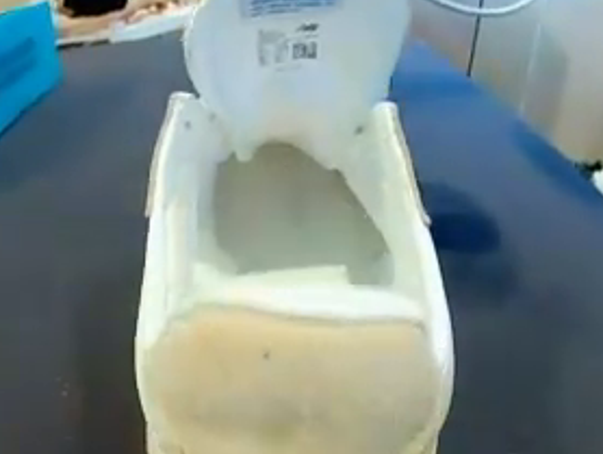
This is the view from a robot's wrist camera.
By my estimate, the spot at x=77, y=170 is 362 millimetres from the camera.
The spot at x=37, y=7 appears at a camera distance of 524 millimetres.
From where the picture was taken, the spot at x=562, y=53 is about 1944 millimetres away.
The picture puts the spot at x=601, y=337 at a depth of 228 millimetres.
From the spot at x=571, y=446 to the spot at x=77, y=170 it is 401 millimetres.
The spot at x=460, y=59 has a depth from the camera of 2039 millimetres.
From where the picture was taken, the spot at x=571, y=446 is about 167 millimetres away.
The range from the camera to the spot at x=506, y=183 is 380 millimetres.
